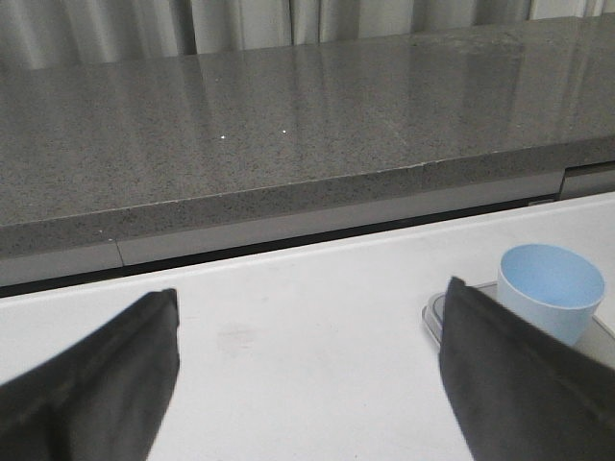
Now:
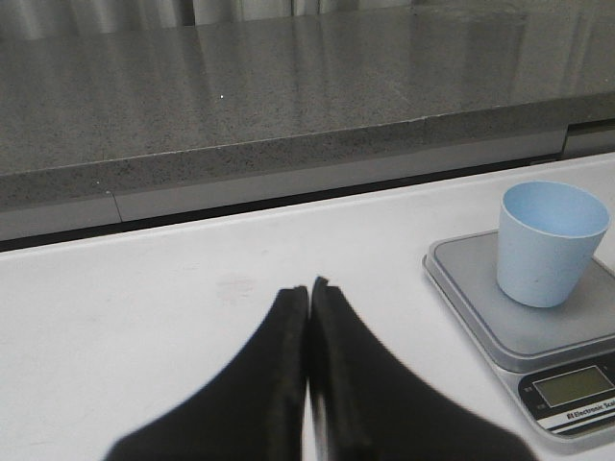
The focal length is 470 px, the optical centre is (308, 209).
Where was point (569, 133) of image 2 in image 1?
[566, 175]
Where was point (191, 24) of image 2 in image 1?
[193, 53]
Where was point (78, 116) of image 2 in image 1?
[81, 159]
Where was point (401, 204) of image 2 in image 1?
[400, 247]
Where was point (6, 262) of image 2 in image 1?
[8, 309]
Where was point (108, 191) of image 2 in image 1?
[110, 239]
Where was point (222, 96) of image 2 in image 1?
[223, 137]
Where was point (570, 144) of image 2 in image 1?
[568, 185]
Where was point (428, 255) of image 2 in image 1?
[427, 308]
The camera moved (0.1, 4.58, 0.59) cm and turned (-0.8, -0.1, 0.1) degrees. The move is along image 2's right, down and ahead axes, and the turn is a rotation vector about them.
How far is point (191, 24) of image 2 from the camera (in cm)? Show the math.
Match in image 1: (193, 53)
Lens distortion: small
Without the rotation = (193, 53) rotated by (0.8, 0.1, -0.1) degrees = (193, 46)
Parallax in y = 46 - 24 = 22 px
Pixels from centre = 46 - 209 = -163 px
Depth = (focal length * move down - pixels from centre * move ahead) / parallax = (470 * 4.58 - (-163) * 0.59) / 22 = (2152.6 - (-96.17)) / 22 = 2248.77 / 22 = 102.2 cm
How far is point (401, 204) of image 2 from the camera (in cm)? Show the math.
Match in image 1: (400, 247)
Lens distortion: small
Without the rotation = (400, 247) rotated by (0.8, 0.1, -0.1) degrees = (401, 240)
Parallax in y = 240 - 204 = 36 px
Pixels from centre = 240 - 209 = 31 px
Depth = (focal length * move down - pixels from centre * move ahead) / parallax = (470 * 4.58 - 31 * 0.59) / 36 = (2152.6 - 18.29) / 36 = 2134.31 / 36 = 59.3 cm
